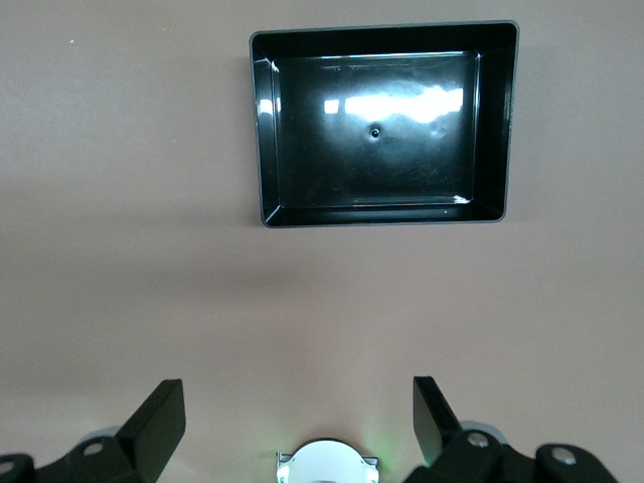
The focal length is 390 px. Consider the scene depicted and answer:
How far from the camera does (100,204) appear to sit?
2.023ft

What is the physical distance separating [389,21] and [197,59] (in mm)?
280

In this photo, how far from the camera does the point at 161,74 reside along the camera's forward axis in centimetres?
56.7

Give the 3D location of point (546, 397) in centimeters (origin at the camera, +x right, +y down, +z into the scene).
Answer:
(38.7, 27.0, 67.1)

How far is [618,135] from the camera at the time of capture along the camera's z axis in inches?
22.19

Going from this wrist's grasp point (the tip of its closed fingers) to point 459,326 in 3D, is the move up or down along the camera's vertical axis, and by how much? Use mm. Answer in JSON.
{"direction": "down", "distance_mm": 79}

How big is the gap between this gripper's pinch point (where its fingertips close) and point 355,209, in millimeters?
456

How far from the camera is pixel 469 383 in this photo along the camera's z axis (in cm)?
67.1

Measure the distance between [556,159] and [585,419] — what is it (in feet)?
1.51

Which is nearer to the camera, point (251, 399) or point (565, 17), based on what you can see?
point (565, 17)

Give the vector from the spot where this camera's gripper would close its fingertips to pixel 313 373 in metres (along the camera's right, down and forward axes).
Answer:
(-0.009, 0.168, 0.514)

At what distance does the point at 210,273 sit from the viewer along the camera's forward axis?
639 mm

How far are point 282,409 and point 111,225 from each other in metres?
0.43

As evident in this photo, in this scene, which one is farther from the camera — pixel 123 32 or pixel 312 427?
pixel 312 427

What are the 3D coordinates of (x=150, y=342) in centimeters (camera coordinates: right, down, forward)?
(-30.3, 17.3, 67.4)

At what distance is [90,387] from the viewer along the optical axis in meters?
0.70

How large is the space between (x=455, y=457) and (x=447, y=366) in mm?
615

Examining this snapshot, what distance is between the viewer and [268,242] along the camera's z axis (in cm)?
62.4

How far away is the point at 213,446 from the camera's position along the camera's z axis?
72.3cm

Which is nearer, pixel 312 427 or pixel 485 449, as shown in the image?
pixel 485 449

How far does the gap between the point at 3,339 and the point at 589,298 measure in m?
1.00

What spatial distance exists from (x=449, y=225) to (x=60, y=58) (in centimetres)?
63.2

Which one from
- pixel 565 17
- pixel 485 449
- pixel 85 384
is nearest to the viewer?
pixel 485 449

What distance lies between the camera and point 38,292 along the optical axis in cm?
65.8

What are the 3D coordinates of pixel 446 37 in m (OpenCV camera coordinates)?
(0.159, -0.268, 0.504)

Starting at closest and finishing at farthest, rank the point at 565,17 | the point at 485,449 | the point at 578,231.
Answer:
1. the point at 485,449
2. the point at 565,17
3. the point at 578,231

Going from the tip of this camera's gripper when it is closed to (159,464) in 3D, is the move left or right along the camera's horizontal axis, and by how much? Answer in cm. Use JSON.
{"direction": "left", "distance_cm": 4.4}
